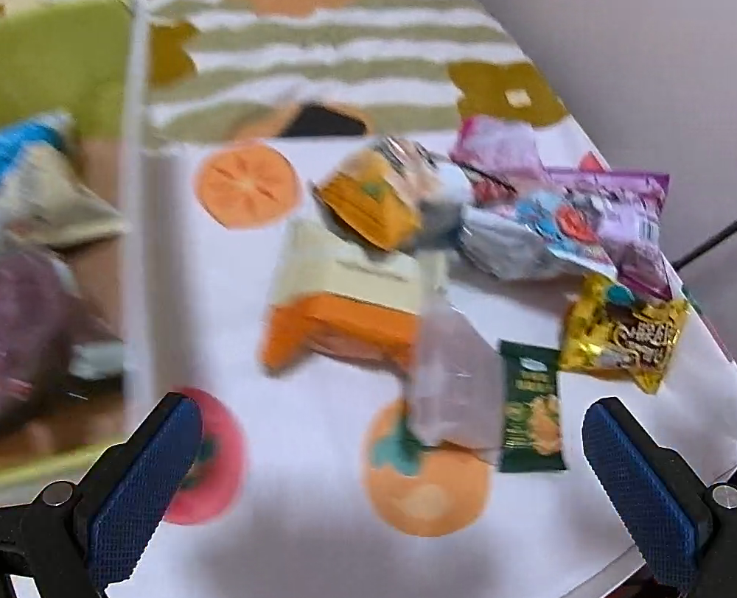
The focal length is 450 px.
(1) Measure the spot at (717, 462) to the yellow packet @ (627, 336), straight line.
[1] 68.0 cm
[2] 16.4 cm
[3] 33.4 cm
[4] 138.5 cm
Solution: [2] 16.4 cm
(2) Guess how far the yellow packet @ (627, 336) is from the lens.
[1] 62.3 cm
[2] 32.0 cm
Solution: [2] 32.0 cm
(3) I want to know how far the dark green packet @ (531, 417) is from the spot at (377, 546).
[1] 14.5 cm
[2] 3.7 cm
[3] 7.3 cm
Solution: [1] 14.5 cm
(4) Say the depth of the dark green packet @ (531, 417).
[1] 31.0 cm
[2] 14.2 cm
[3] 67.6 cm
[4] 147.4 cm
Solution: [1] 31.0 cm
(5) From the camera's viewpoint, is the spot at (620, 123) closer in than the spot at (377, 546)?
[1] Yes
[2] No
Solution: [2] No
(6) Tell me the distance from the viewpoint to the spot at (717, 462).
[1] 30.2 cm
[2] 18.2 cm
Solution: [1] 30.2 cm
